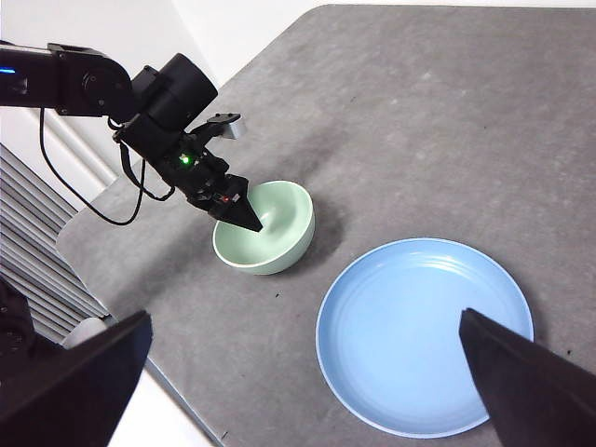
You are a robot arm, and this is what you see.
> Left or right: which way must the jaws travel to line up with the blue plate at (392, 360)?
right
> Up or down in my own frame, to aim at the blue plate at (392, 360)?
down
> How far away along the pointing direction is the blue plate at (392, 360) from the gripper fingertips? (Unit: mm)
224
